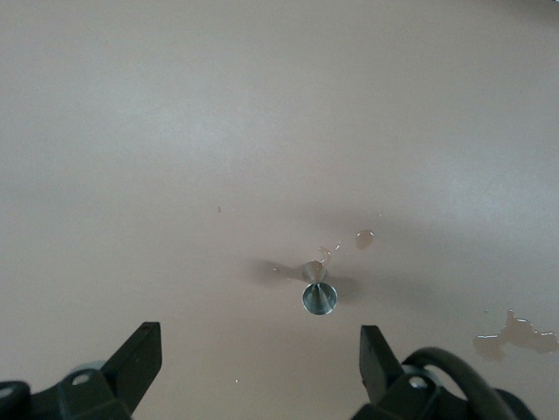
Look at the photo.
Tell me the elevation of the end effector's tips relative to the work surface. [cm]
roughly 40.7 cm

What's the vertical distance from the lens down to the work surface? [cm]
roughly 56.2 cm

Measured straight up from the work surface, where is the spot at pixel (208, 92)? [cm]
roughly 0.0 cm

